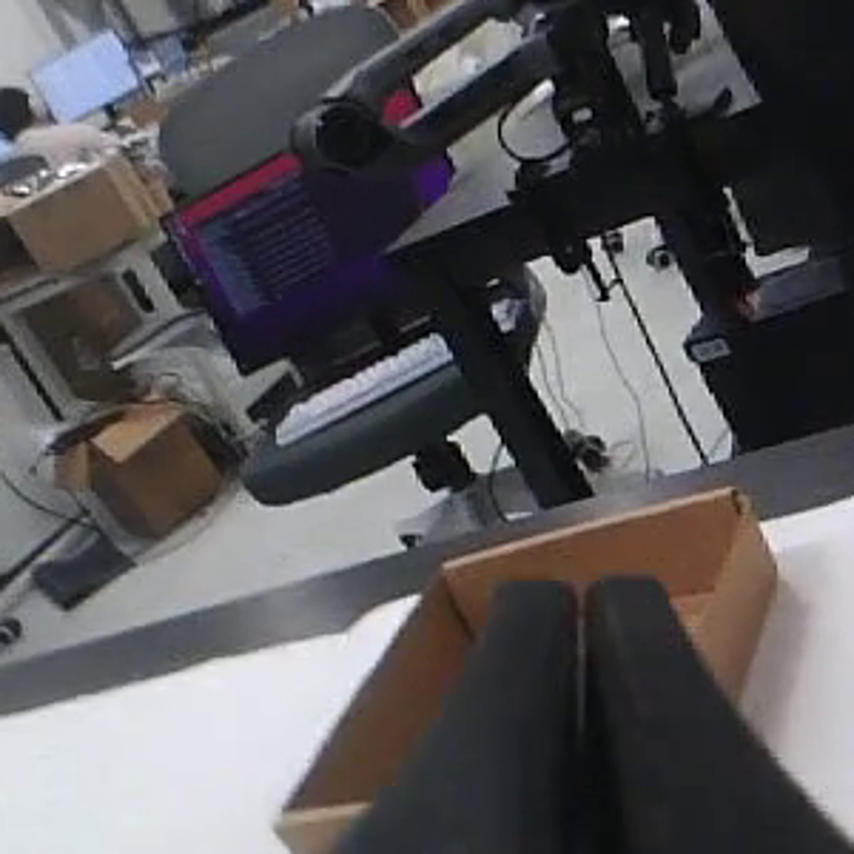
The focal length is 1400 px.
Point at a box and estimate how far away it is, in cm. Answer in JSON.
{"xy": [138, 459], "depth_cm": 322.0}
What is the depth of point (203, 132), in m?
2.088
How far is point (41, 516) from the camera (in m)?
3.410
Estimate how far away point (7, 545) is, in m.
3.313
